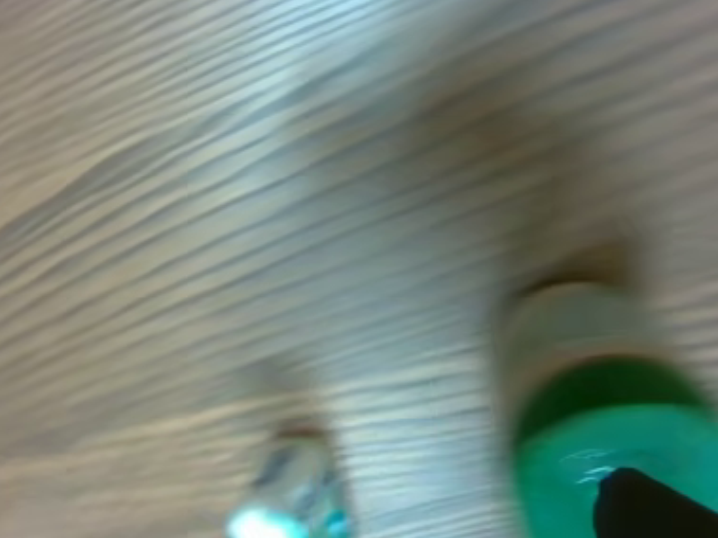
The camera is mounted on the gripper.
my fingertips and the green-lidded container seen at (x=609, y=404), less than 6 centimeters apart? no
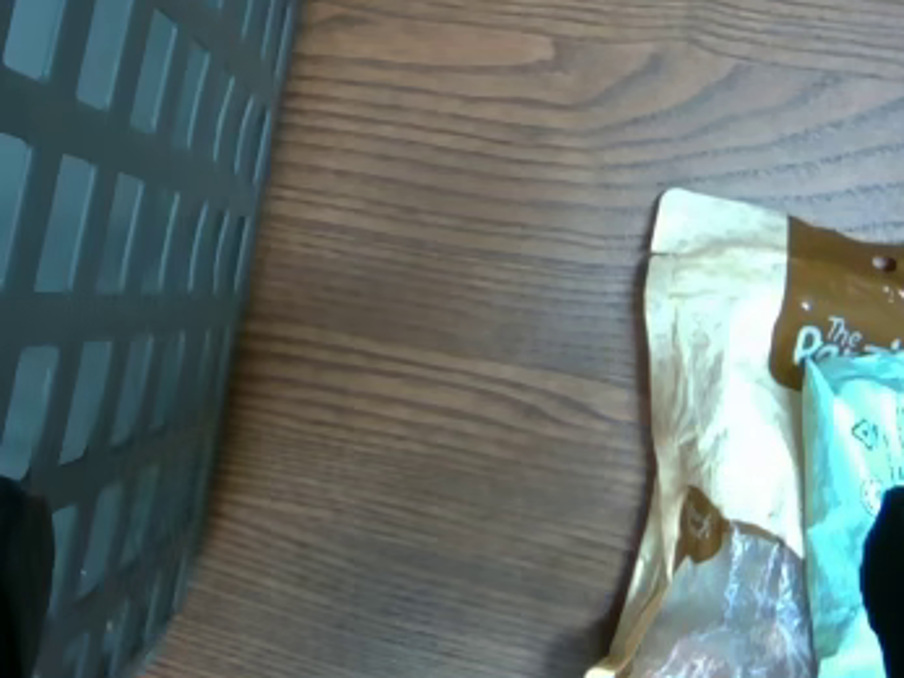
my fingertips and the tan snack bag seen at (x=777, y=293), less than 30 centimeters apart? yes
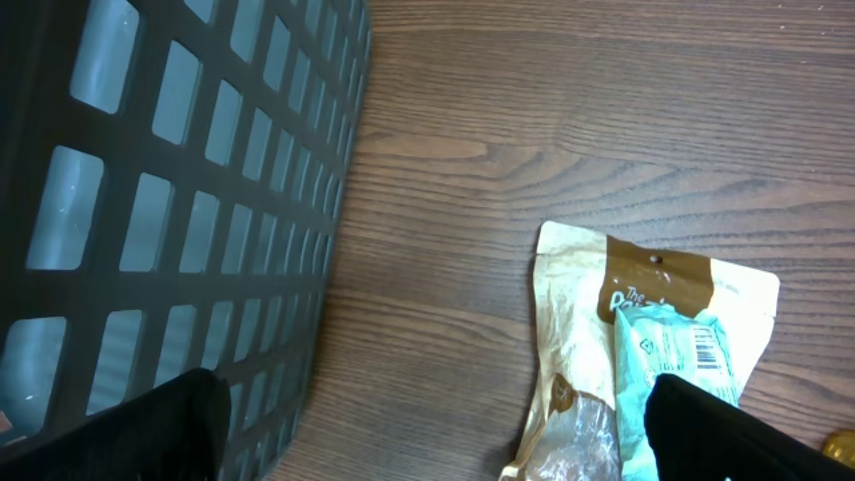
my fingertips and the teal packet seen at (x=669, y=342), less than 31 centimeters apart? yes
